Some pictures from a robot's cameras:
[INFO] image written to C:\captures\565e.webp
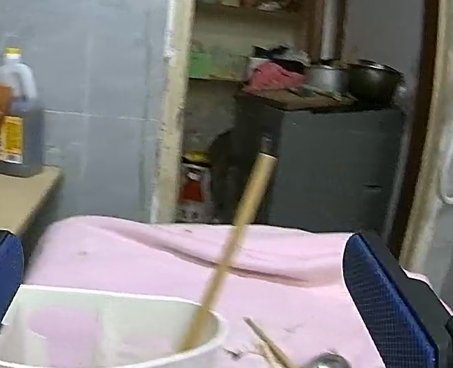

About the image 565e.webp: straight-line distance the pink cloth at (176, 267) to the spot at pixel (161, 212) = 44 centimetres
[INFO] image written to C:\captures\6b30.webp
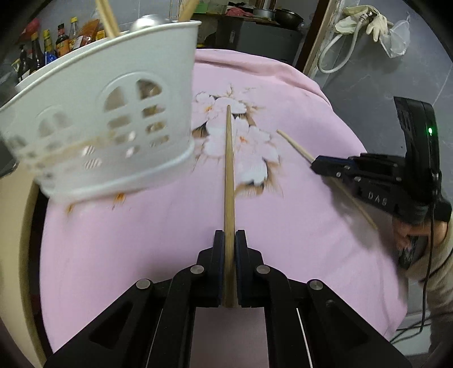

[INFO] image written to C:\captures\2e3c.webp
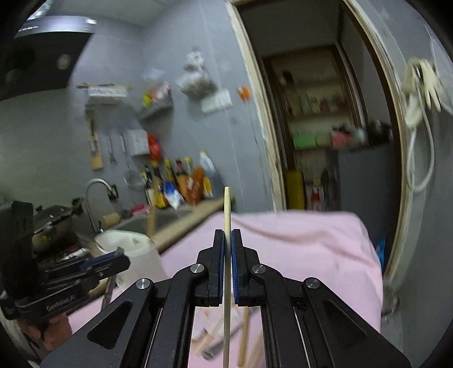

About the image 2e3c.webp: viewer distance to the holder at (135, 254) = 21 centimetres
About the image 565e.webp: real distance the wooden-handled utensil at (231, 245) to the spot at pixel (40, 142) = 69 centimetres
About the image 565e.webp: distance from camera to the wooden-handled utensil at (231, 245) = 24 centimetres
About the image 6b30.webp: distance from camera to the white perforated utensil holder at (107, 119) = 8 centimetres
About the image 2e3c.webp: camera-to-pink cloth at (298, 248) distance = 34 centimetres
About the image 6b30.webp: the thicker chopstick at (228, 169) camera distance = 17 centimetres
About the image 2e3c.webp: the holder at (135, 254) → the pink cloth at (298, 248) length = 32 centimetres
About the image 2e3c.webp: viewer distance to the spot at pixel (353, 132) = 107 centimetres
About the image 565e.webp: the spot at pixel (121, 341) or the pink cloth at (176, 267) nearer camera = The spot at pixel (121, 341)
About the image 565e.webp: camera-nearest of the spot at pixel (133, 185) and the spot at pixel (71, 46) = The spot at pixel (71, 46)
